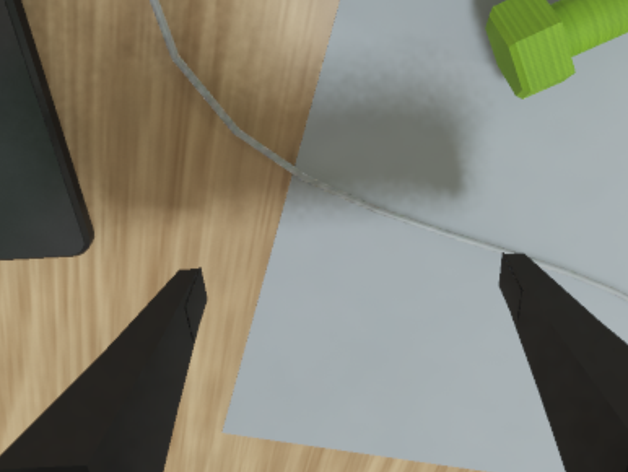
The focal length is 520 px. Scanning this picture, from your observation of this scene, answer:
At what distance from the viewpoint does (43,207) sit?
0.719 ft

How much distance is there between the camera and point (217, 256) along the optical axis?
0.243 m

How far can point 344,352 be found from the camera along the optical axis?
0.902 ft

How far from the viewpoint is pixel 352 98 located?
0.648 feet

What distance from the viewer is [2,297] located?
0.257m

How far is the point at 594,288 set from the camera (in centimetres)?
25.0

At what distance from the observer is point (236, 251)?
24.1 centimetres

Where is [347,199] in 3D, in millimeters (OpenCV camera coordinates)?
(14, -16, 220)

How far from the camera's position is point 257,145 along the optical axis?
20.7cm

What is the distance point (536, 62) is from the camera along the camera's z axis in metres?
0.158

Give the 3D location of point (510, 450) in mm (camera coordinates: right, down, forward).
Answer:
(117, 125, 320)
